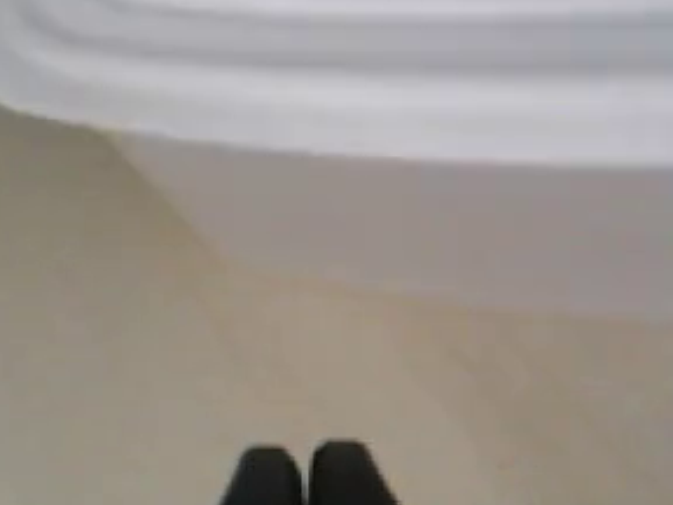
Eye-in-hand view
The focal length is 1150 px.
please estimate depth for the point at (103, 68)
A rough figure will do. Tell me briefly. I'd say 0.14 meters.
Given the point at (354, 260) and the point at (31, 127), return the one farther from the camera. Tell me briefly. Farther: the point at (31, 127)
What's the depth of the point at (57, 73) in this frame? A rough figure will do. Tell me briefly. 0.14 meters or so.
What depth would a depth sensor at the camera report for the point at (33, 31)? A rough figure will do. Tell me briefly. Its depth is about 0.14 meters.
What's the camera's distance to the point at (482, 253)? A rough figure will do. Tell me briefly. Roughly 0.17 meters from the viewpoint.
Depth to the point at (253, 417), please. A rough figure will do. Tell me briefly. 0.17 meters, roughly.
